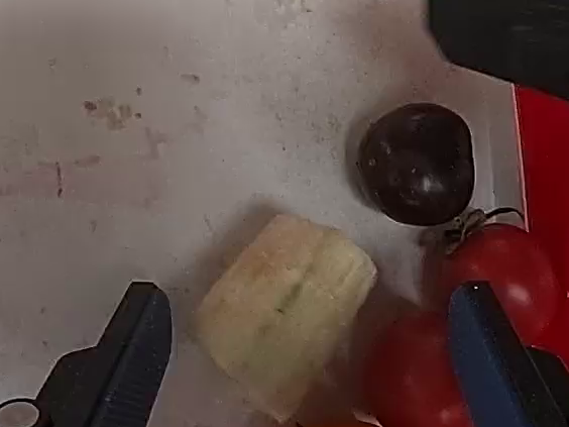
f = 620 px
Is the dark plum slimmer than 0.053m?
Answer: yep
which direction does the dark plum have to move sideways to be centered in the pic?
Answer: left
